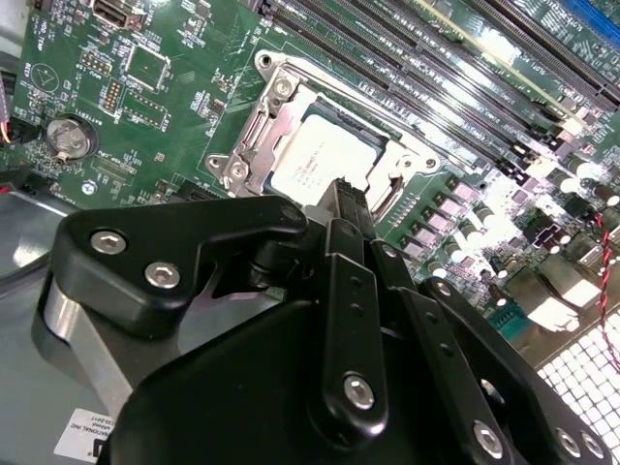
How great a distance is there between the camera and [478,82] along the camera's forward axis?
173mm

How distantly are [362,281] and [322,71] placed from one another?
0.371ft

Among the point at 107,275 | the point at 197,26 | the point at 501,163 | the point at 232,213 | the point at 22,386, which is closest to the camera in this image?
the point at 107,275

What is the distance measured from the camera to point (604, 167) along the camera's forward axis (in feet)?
0.64

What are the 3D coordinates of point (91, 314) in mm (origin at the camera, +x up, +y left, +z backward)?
(-16, 40, -70)

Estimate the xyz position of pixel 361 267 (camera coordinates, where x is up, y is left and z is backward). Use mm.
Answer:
(-10, -14, -101)

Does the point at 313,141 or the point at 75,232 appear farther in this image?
the point at 313,141

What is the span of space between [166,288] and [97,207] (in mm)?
166

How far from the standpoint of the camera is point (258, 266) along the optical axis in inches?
4.33

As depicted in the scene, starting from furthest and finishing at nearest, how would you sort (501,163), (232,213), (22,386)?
(501,163), (22,386), (232,213)

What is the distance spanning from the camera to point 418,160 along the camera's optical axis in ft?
0.62

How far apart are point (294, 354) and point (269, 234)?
0.129ft

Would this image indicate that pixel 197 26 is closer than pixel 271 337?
No

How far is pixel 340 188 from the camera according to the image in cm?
15.6

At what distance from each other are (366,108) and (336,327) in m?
0.13

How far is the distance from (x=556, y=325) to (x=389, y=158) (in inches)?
5.29

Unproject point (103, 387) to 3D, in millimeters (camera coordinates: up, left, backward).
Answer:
(-28, 37, -68)

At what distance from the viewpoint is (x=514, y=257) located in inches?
8.75

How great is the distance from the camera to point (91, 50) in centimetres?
16.9

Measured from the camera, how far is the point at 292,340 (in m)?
0.08

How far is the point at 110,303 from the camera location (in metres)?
0.07

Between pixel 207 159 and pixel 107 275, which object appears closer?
pixel 107 275

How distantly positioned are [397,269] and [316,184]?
85 millimetres
